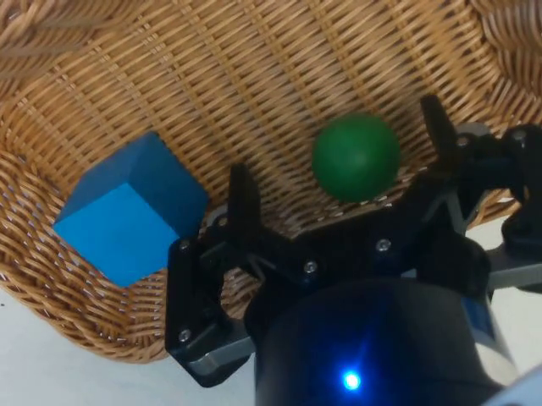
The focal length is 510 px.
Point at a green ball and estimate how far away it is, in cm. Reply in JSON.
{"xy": [356, 152], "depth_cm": 24.7}
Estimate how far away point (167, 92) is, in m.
0.266
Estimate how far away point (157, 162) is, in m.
0.264
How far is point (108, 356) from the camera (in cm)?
30.6
